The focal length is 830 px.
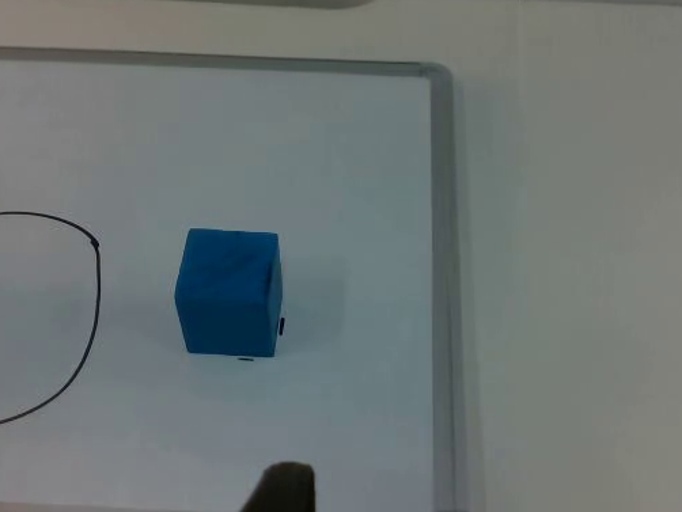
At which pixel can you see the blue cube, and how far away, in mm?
(230, 291), 427 mm

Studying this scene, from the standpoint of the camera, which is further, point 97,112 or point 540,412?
point 97,112

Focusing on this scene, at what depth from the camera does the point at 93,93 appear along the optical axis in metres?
0.624

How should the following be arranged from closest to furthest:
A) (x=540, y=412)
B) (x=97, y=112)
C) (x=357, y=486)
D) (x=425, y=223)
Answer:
(x=357, y=486) < (x=540, y=412) < (x=425, y=223) < (x=97, y=112)

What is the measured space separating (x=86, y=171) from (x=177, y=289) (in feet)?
0.583

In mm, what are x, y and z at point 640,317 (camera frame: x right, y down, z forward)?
(175, 36, 483)

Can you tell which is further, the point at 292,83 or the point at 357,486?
the point at 292,83

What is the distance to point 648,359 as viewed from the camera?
46.2cm

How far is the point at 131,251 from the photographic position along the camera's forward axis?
0.515m

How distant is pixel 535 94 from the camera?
0.627 metres

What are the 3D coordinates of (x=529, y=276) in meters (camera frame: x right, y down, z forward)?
(0.115, 0.012, 0.504)

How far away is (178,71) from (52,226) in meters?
0.176

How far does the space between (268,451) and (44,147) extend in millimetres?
292

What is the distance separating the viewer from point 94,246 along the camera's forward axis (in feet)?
1.704

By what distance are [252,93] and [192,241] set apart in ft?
0.684

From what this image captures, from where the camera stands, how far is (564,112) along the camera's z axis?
2.012 ft

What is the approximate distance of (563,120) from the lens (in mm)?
607

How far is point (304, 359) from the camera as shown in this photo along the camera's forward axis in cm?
46.0
